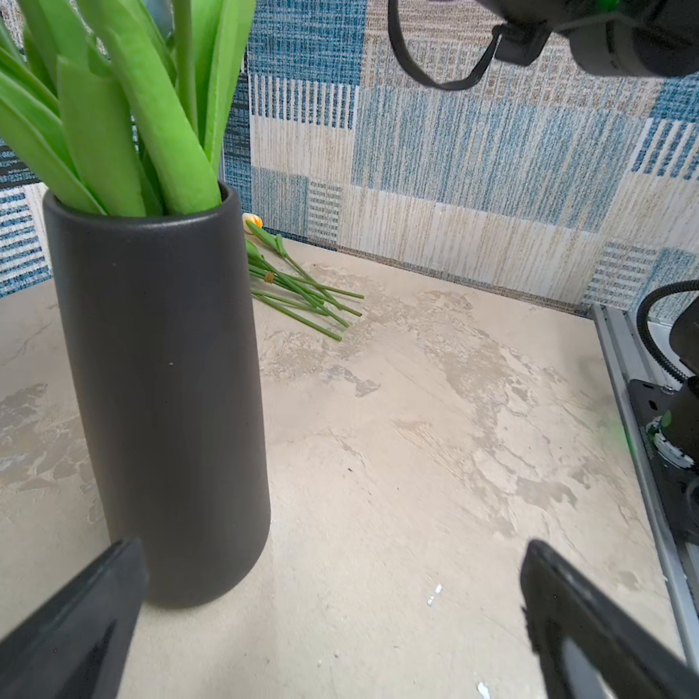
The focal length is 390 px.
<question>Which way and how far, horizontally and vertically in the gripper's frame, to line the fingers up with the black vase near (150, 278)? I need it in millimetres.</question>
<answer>left 59 millimetres and up 44 millimetres</answer>
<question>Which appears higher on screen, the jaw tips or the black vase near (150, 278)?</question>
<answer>the black vase near (150, 278)</answer>
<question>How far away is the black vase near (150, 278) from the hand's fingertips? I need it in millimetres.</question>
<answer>100 millimetres</answer>
